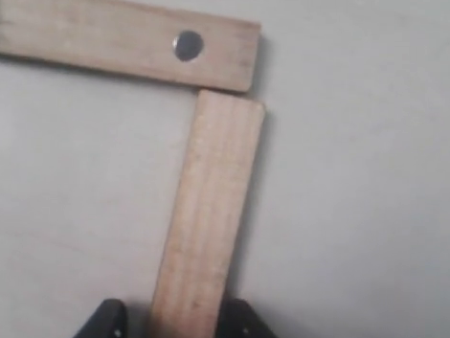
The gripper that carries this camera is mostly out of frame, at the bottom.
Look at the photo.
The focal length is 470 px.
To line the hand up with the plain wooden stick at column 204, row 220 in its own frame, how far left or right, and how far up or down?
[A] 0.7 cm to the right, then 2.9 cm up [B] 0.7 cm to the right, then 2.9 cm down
[A] 0.7 cm to the right, then 2.9 cm up

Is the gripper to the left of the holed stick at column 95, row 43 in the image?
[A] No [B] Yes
[A] No

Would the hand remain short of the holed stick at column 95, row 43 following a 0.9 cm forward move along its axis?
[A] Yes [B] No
[A] Yes

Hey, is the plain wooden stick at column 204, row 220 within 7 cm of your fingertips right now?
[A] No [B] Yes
[B] Yes

